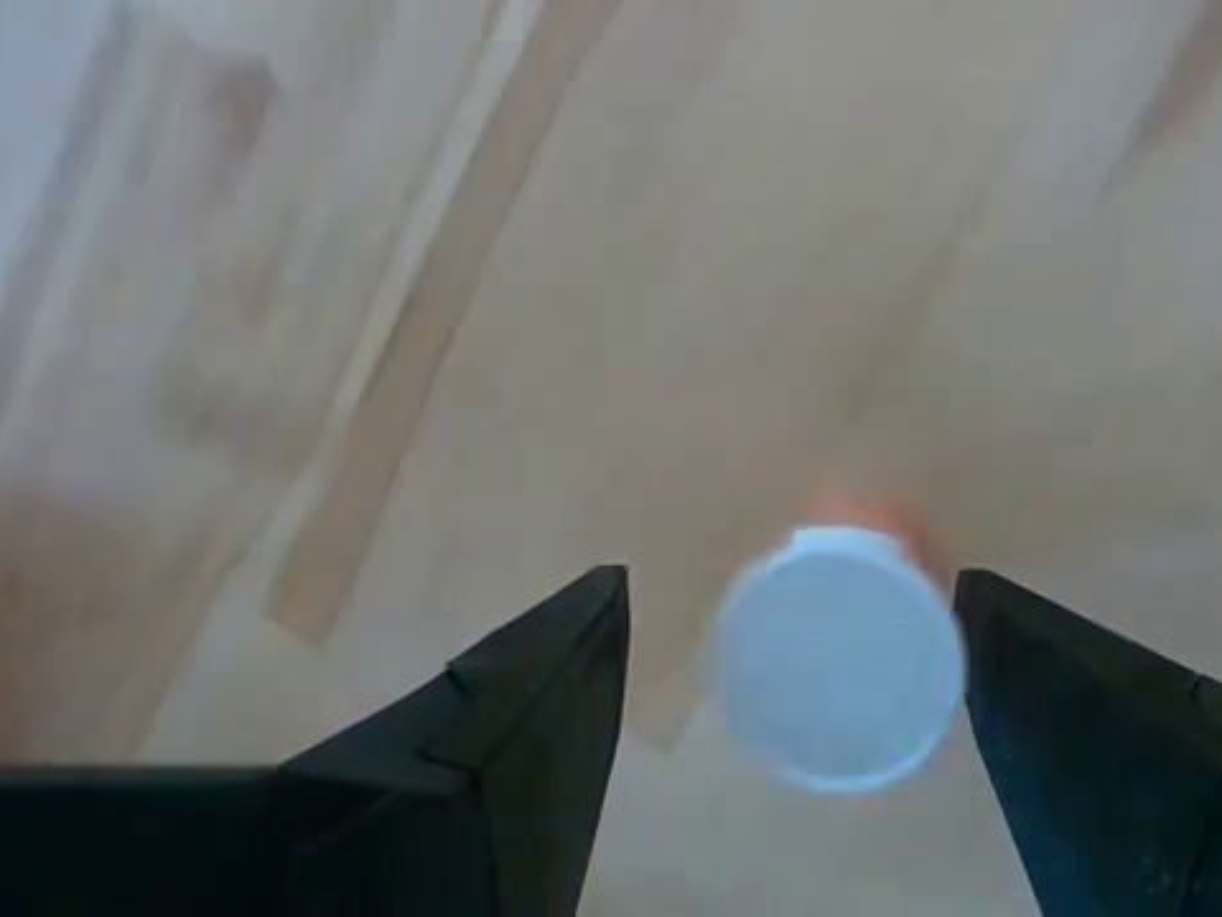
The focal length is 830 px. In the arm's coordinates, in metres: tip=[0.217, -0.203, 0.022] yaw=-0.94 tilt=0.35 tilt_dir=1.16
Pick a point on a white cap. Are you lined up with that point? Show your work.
White cap: pixel (841, 663)
Where the gripper would land: (807, 609)
Offset right in the picture: about 0.005 m
Offset up in the picture: about -0.001 m
Picture right, in the arm's axes = (cos(yaw), sin(yaw)) = (cos(-0.94), sin(-0.94)) = (0.590, -0.808)
Picture up, in the arm's axes = (-sin(yaw), cos(yaw)) = (0.808, 0.590)
Move = offset right * picture right + offset up * picture up = 0.005 * (0.590, -0.808) + (-0.001) * (0.808, 0.590) = (0.002, -0.005) m
Goal = tip + move = (0.217, -0.203) + (0.002, -0.005) = (0.219, -0.208) m
Distance to move = sqrt(0.002^2 + (-0.005)^2) = 0.005 m
Lined up (within 0.02 m)? 0.005 < 0.02, so yes
